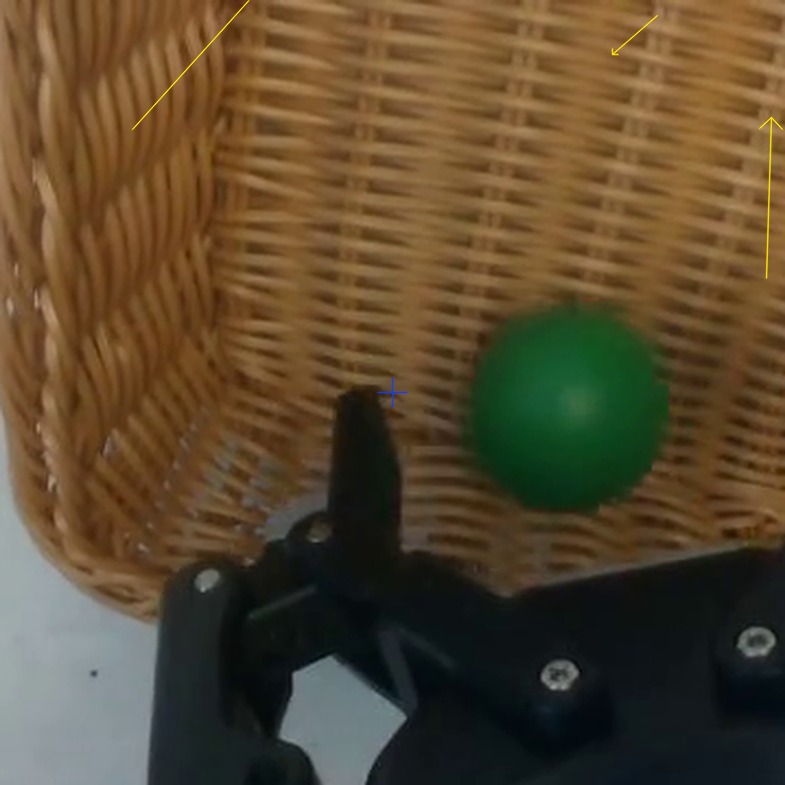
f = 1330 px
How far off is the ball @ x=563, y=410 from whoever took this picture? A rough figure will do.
28cm

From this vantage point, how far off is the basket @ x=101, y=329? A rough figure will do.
27cm

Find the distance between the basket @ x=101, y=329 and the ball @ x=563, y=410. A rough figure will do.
10cm

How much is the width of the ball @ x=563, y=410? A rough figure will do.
4cm

